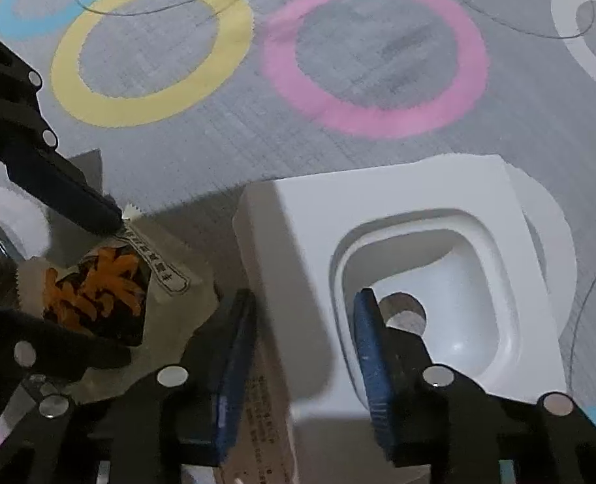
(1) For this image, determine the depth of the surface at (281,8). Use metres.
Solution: About 0.176 metres.
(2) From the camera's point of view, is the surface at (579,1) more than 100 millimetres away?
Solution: Yes.
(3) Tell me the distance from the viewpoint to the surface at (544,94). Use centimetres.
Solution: About 16.5 centimetres.
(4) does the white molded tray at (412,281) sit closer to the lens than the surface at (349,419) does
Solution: No.
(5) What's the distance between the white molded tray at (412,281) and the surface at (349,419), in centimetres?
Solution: About 5.7 centimetres.
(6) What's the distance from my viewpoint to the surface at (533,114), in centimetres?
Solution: About 16.4 centimetres.
